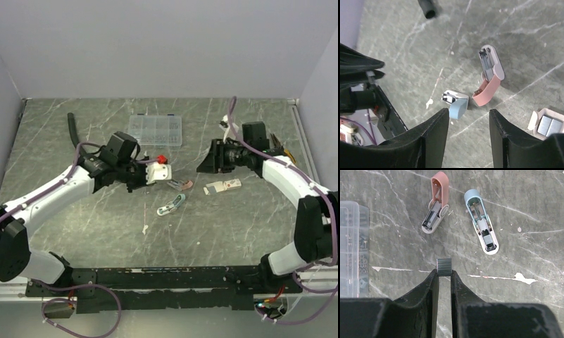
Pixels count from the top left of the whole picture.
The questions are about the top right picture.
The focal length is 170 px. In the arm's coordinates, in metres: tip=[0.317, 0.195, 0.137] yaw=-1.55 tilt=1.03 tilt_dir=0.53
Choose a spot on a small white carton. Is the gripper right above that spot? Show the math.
Small white carton: at (555, 124)
Spot straight below the gripper: (525, 102)
Error right in the picture ≈ 0.043 m
Error up in the picture ≈ -0.026 m
Picture right, in the arm's axes = (cos(yaw), sin(yaw)) = (cos(-1.55), sin(-1.55)) = (0.021, -1.000)
Picture up, in the arm's axes = (-sin(yaw), cos(yaw)) = (1.000, 0.021)
Move = error right × picture right + error up × picture up = 0.043 × (0.021, -1.000) + (-0.026) × (1.000, 0.021) = (-0.025, -0.044) m
Target = tip + move = (0.317, 0.195) + (-0.025, -0.044) = (0.292, 0.151) m
Distance to move = √((-0.025)² + (-0.044)²) = 0.051 m
Lined up (within 0.02 m)? 0.051 ≥ 0.02, so no
